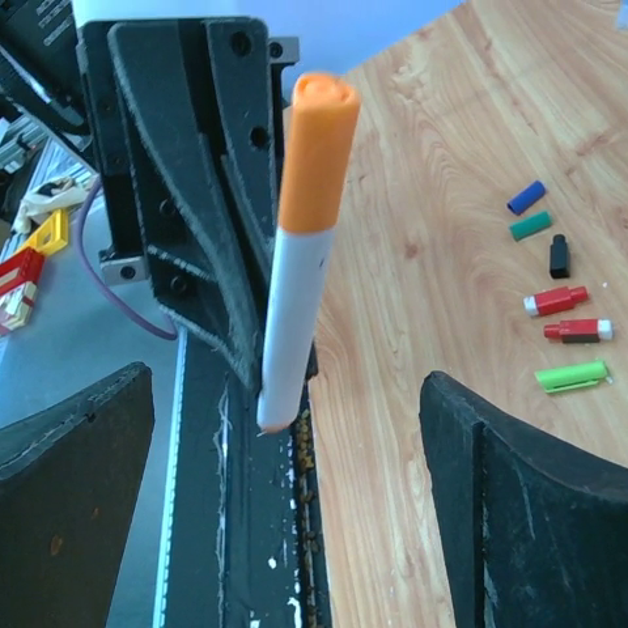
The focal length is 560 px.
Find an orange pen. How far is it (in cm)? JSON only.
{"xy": [323, 98], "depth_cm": 9.4}
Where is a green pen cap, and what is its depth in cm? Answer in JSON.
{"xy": [577, 376], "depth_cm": 35.0}
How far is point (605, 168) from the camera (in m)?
0.434
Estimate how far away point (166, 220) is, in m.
0.207
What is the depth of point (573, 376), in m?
0.351
